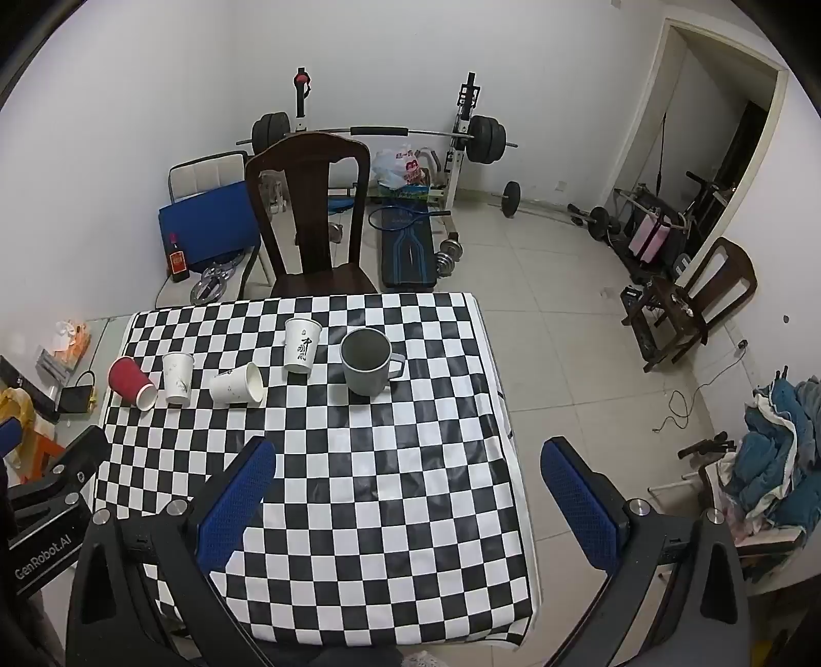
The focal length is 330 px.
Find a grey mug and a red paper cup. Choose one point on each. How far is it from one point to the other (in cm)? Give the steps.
Grey mug: at (366, 350), depth ≈ 46.5 cm
Red paper cup: at (126, 378), depth ≈ 36.9 cm
Offset across the image ≈ 37.1 cm
Depth offset = 46.5 - 36.9 = 9.6 cm
Distance = √(offset across the image² + depth offset²) = √(37.1² + 9.6²) = 38.3 cm
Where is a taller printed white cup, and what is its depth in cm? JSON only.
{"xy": [178, 364], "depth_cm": 40.5}
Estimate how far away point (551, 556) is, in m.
1.005
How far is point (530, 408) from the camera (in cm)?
139.8
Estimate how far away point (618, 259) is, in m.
2.287
